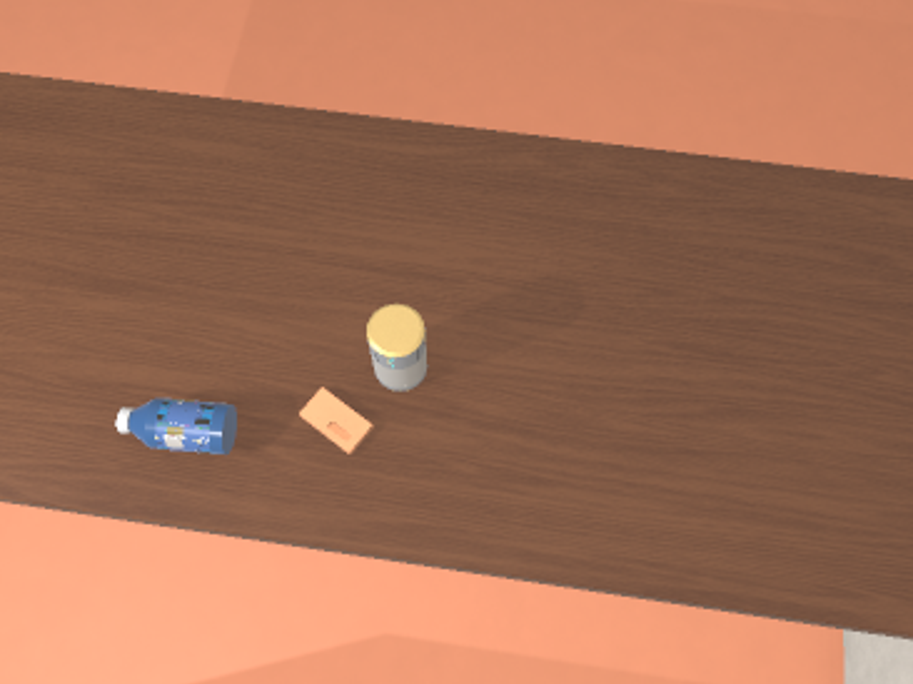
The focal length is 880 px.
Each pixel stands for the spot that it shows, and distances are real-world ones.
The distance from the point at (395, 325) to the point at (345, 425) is 152 mm.
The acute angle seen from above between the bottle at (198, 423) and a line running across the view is 5°.
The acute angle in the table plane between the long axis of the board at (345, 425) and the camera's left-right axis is 37°.
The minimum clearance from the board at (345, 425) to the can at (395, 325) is 49 mm.
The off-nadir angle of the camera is 23°.
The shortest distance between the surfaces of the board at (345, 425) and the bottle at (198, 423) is 75 mm.
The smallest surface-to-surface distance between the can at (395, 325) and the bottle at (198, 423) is 173 mm.
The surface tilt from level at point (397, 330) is 0°.
